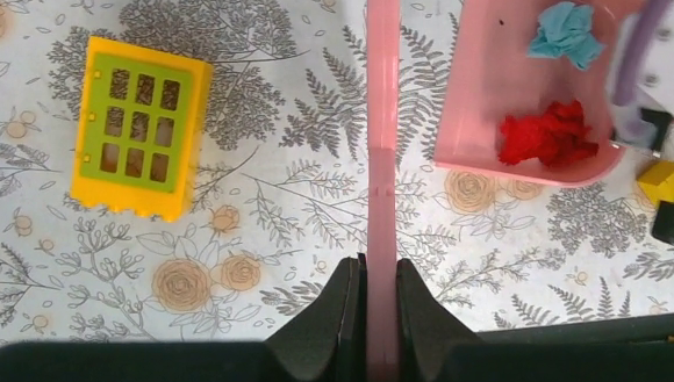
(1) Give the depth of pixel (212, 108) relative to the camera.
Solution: About 339 mm
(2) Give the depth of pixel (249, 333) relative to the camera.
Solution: About 366 mm
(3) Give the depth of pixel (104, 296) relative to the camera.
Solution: About 358 mm
